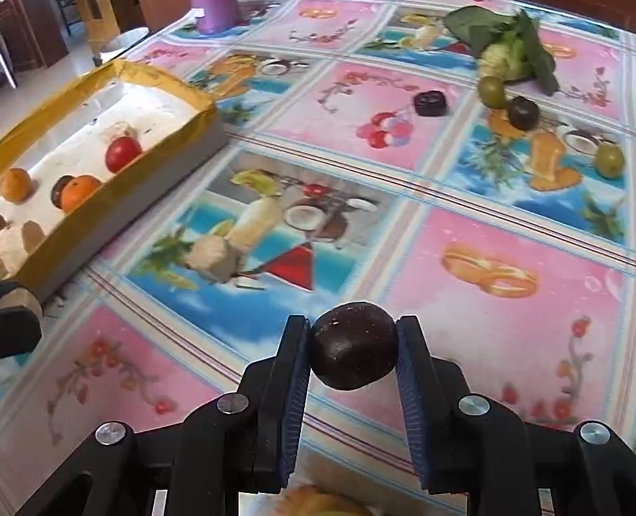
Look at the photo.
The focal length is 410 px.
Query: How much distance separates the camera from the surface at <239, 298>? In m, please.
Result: 0.214 m
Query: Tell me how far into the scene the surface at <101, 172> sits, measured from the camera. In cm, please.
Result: 30.2 cm
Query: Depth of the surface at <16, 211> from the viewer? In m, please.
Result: 0.292 m
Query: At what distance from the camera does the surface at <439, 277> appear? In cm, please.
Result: 20.5 cm
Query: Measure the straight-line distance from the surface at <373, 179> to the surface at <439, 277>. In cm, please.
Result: 8.3 cm
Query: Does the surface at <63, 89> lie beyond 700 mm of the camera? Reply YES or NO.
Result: NO
